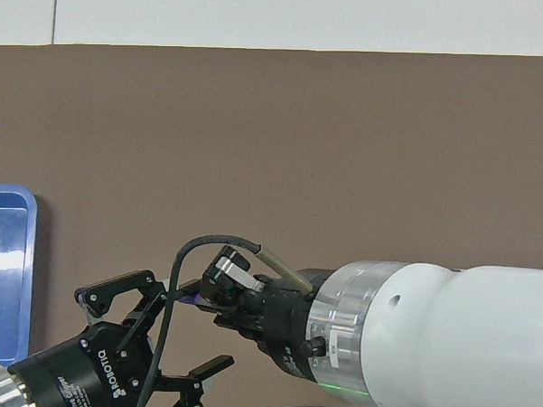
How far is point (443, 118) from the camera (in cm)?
92.7
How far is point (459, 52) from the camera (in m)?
0.936
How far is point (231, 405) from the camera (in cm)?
85.3
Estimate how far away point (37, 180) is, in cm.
89.4
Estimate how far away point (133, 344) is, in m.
0.502
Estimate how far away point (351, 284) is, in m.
0.347
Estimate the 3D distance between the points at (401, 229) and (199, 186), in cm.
30.1
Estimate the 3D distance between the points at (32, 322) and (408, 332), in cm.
70.4
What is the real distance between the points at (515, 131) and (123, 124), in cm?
58.6
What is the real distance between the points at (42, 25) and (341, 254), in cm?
57.0
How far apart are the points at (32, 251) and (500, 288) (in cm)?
75.0
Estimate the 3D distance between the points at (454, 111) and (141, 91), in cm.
47.0
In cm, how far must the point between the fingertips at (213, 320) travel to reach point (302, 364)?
20.3
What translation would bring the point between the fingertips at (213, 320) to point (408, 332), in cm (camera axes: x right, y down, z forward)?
13.7, -0.7, -26.5
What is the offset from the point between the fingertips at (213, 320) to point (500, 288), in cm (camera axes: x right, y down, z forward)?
17.4, -2.8, -29.0
